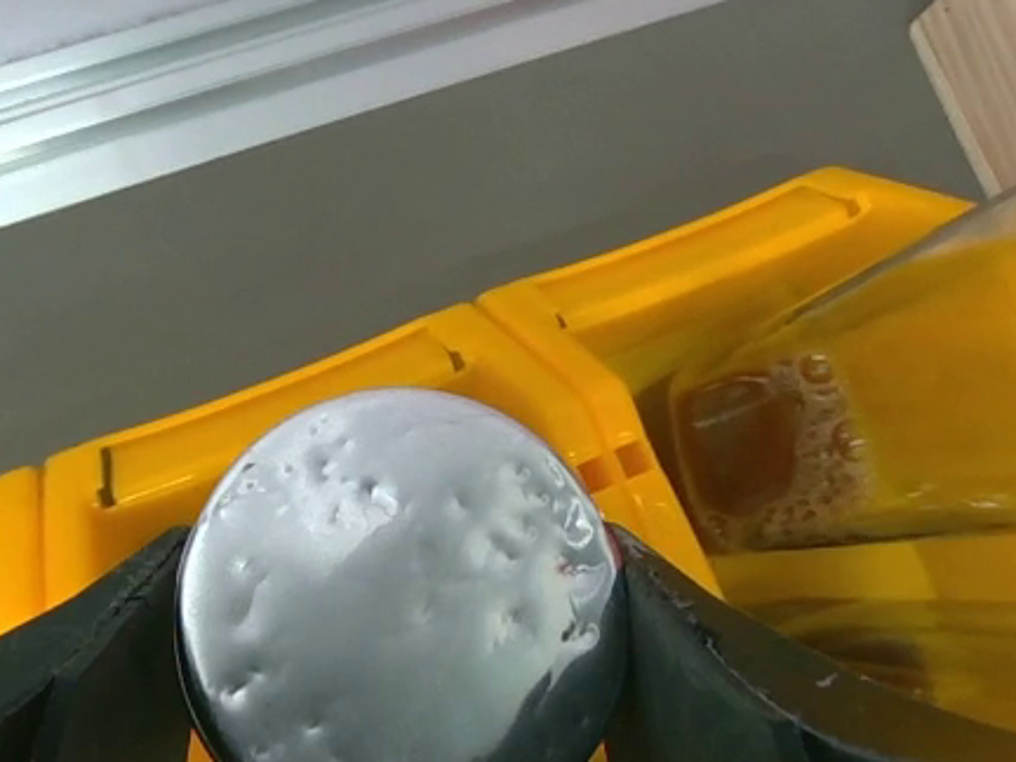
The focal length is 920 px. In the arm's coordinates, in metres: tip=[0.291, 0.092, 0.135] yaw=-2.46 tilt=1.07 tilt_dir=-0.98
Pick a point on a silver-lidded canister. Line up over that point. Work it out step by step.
Silver-lidded canister: pixel (398, 612)
Spot straight below the gripper: (396, 547)
Gap right in the image ≈ -0.005 m
Gap up in the image ≈ -0.010 m
Image right, in the arm's axes = (cos(yaw), sin(yaw)) = (cos(-2.46), sin(-2.46)) = (-0.777, -0.630)
Image up, in the arm's axes = (-sin(yaw), cos(yaw)) = (0.630, -0.777)
Move = gap right × image right + gap up × image up = -0.005 × (-0.777, -0.630) + (-0.010) × (0.630, -0.777) = (-0.002, 0.011) m
New position = tip + move = (0.291, 0.092) + (-0.002, 0.011) = (0.289, 0.103) m
Distance to move = √((-0.002)² + 0.011²) = 0.011 m
Lined up before moving (within 0.02 m)? 0.011 < 0.02, so yes
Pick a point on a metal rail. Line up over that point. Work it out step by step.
Metal rail: pixel (215, 76)
Spot straight below the gripper: (396, 547)
Gap right in the image ≈ -0.041 m
Gap up in the image ≈ 0.171 m
Image right, in the arm's axes = (cos(yaw), sin(yaw)) = (cos(-2.46), sin(-2.46)) = (-0.777, -0.630)
Image up, in the arm's axes = (-sin(yaw), cos(yaw)) = (0.630, -0.777)
Move = gap right × image right + gap up × image up = -0.041 × (-0.777, -0.630) + 0.171 × (0.630, -0.777) = (0.140, -0.107) m
New position = tip + move = (0.291, 0.092) + (0.140, -0.107) = (0.431, -0.015) m
Distance to move = √(0.140² + (-0.107)²) = 0.176 m
Lined up before moving (within 0.02 m)? 0.176 ≥ 0.02, so no
